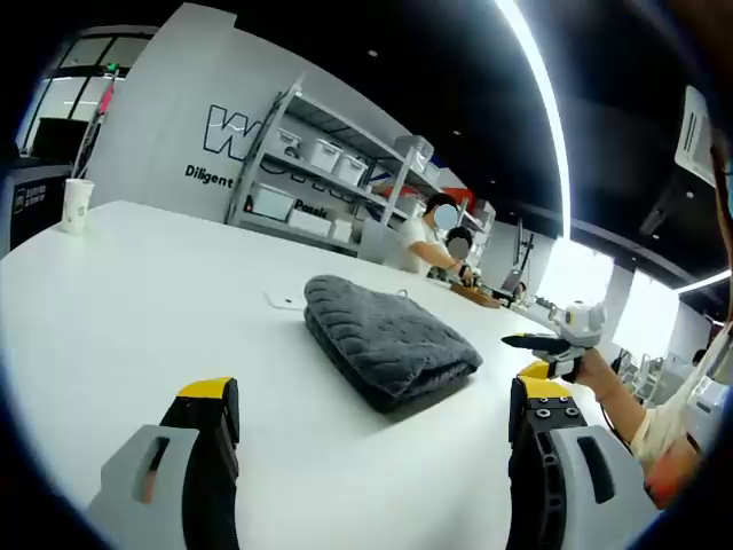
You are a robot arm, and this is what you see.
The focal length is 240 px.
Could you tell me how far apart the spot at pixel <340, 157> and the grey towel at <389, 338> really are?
7.4 ft.
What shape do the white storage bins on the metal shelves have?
Rectangular, box-like
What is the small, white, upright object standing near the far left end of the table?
It is a white disposable cup.
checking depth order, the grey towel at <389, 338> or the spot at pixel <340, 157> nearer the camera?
The grey towel at <389, 338>.
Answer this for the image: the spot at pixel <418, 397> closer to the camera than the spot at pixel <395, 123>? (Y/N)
Y.
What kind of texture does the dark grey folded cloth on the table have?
Soft, with raised ribbed lines
